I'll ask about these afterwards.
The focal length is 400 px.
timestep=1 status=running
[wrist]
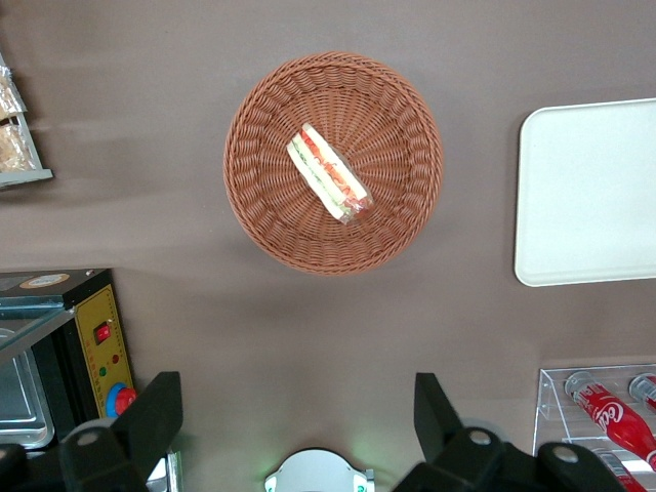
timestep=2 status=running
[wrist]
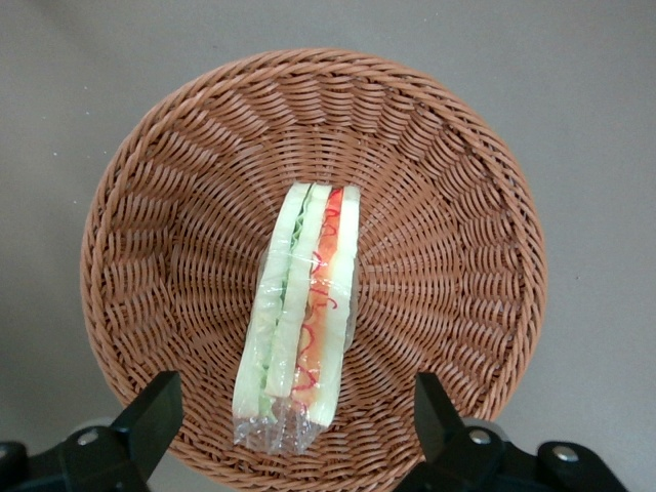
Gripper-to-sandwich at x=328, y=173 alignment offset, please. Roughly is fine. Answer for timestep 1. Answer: Just 1 centimetre right and 9 centimetres up.
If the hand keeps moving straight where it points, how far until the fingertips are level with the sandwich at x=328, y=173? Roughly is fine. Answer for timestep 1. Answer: 35 centimetres or so.
